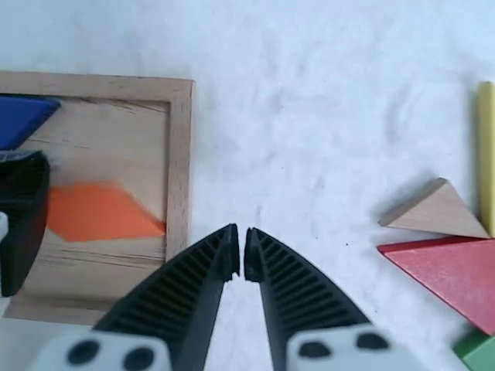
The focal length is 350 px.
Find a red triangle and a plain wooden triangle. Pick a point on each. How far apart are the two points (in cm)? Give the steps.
Red triangle: pixel (457, 270), depth ≈ 15.6 cm
Plain wooden triangle: pixel (438, 212), depth ≈ 15.1 cm
Difference in the image plane ≈ 2.9 cm
Depth difference = 15.6 − 15.1 = 0.5 cm
Distance = √(difference in the image plane² + depth difference²) = √(2.9² + 0.5²) = 2.9 cm
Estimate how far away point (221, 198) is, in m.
0.166
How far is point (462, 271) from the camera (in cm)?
15.6
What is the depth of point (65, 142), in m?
0.163
